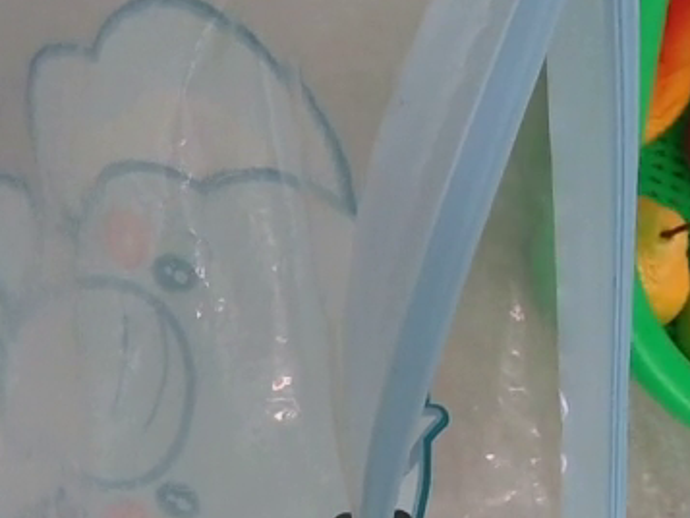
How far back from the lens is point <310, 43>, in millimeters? 297 mm.
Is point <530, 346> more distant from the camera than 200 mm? Yes.
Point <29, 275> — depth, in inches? 10.0 in.
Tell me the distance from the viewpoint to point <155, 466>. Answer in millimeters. 256 mm.
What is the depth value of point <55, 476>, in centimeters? 24.7 cm.
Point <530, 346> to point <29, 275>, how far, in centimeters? 18.8 cm.
